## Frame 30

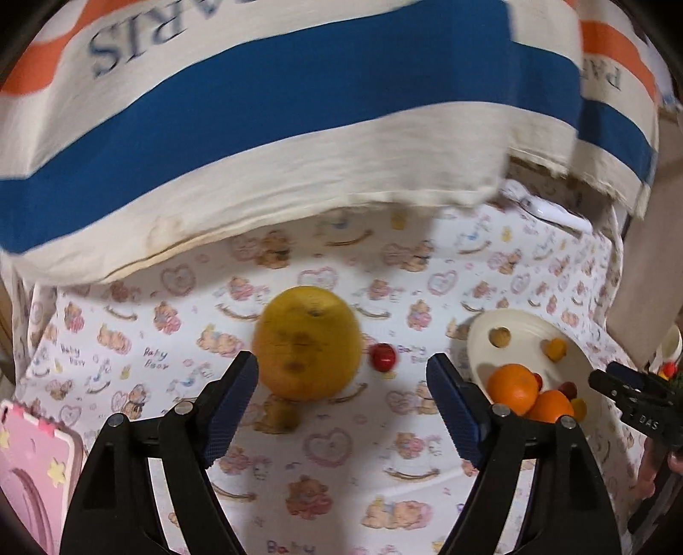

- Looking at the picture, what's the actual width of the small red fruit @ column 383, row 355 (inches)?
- 1.0 inches
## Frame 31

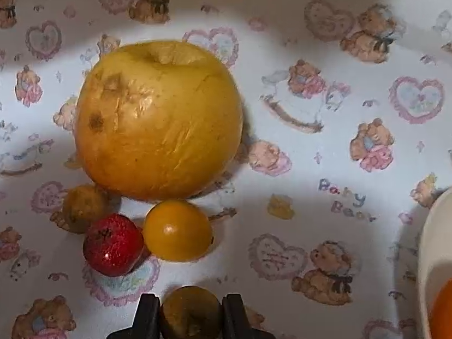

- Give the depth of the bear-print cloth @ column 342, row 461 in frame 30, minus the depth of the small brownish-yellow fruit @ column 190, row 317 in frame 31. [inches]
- 1.6 inches
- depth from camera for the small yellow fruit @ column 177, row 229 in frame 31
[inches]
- 5.5 inches
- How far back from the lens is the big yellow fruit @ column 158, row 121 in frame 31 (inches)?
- 5.3 inches
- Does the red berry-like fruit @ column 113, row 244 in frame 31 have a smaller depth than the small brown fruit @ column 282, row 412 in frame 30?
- yes
